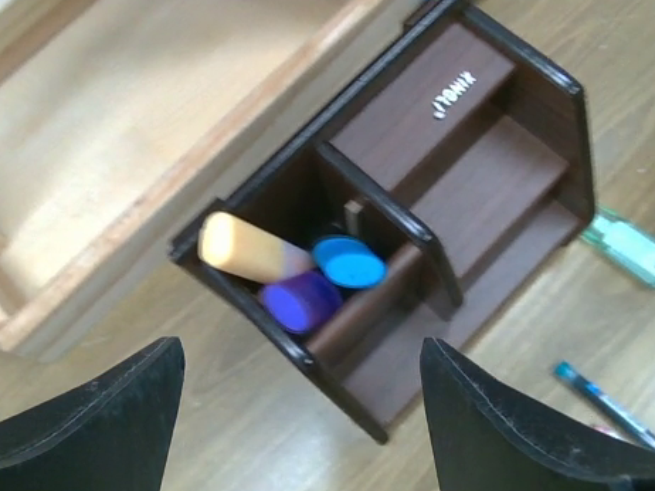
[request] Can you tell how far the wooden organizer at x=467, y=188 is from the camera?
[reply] About 298 millimetres.
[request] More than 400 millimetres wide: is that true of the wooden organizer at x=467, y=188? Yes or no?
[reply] No.
